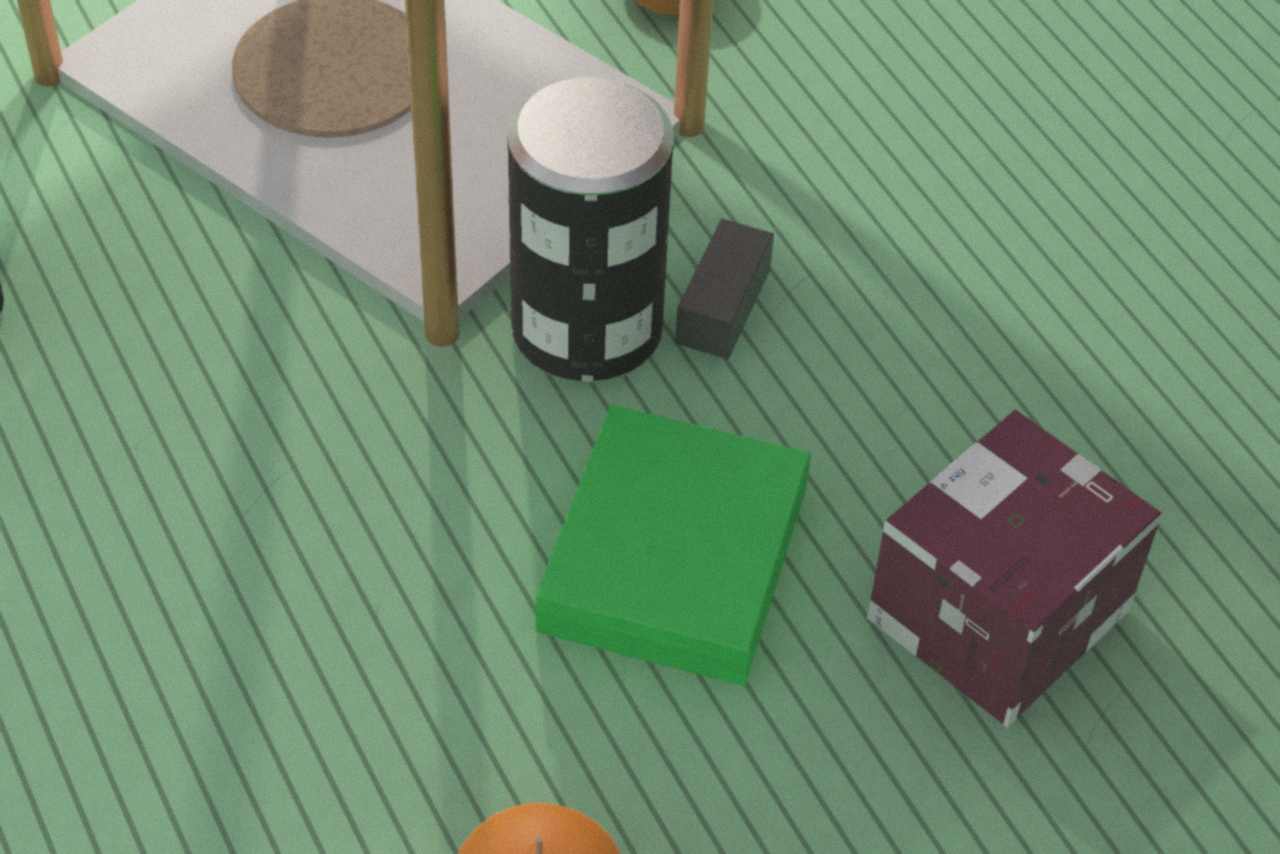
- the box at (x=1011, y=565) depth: 0.868 m
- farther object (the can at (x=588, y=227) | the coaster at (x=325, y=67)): the coaster
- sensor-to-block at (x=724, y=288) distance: 1.007 m
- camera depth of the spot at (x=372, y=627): 0.921 m
